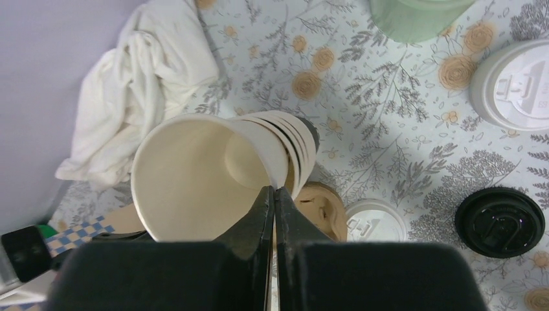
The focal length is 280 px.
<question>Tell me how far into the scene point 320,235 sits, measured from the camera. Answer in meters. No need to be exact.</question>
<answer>0.09m</answer>
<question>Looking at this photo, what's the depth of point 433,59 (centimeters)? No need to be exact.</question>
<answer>33cm</answer>
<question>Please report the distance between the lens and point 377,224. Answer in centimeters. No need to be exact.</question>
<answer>38cm</answer>
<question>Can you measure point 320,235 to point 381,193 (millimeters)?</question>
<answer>323mm</answer>
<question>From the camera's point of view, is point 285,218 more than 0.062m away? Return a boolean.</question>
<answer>true</answer>
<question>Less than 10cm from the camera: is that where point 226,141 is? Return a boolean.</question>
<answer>false</answer>
